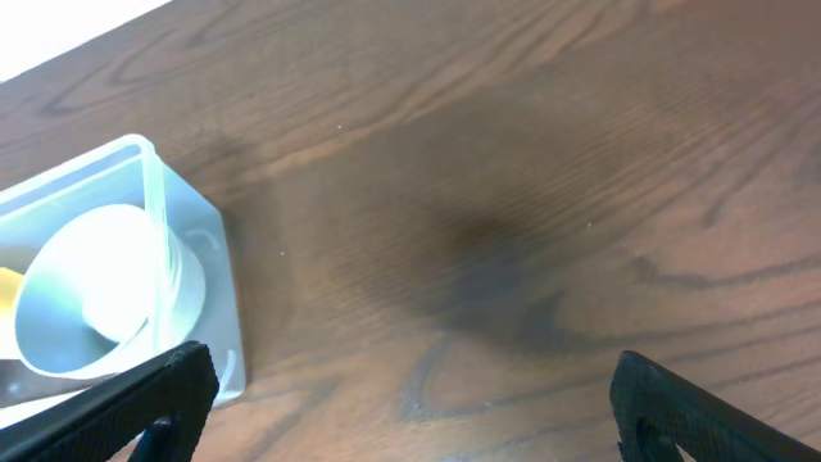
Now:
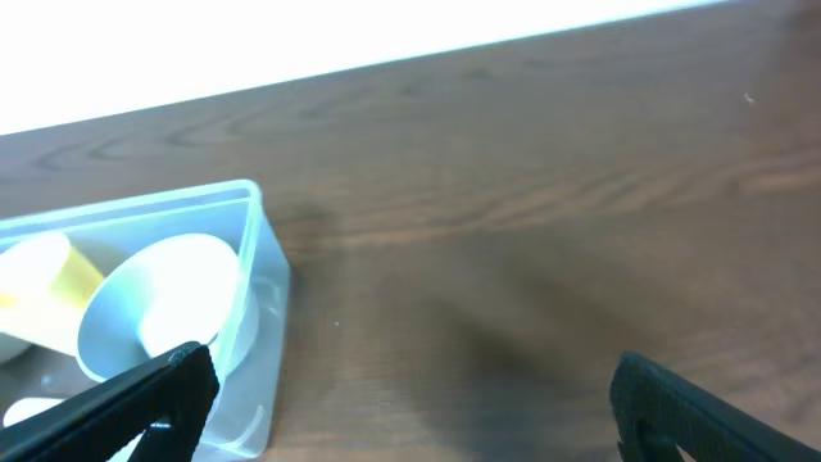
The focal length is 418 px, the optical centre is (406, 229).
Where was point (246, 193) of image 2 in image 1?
[138, 148]
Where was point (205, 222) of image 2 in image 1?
[112, 190]
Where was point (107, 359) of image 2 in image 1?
[59, 354]
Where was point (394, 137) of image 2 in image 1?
[292, 44]
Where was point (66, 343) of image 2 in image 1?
[12, 349]
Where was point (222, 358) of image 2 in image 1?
[161, 320]
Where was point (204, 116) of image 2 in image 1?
[77, 72]
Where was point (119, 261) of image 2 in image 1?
[32, 255]
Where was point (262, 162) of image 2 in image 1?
[159, 108]
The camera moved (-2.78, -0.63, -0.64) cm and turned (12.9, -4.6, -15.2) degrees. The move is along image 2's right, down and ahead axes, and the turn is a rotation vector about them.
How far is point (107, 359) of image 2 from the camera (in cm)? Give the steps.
Match in image 1: (59, 354)
Lens distortion: small
Corrected for the turn = (59, 354) rotated by (-12.9, 4.6, 15.2) degrees = (59, 356)
Disparity in x = 59 - 107 = -48 px
Pixels from centre = 59 - 406 = -347 px
Depth = (focal length * move right - pixels from centre * move ahead) / disparity = (418 * (-2.78) - (-347) * (-0.64)) / (-48) = (-1162.04 - 222.08) / (-48) = -1384.12 / (-48) = 28.8 cm
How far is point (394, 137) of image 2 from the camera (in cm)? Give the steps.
Match in image 1: (292, 44)
Lens distortion: small
Corrected for the turn = (292, 44) rotated by (-12.9, 4.6, 15.2) degrees = (370, 132)
Disparity in x = 370 - 394 = -24 px
Pixels from centre = 370 - 406 = -36 px
Depth = (focal length * move right - pixels from centre * move ahead) / disparity = (418 * (-2.78) - (-36) * (-0.64)) / (-24) = (-1162.04 - 23.04) / (-24) = -1185.08 / (-24) = 49.4 cm
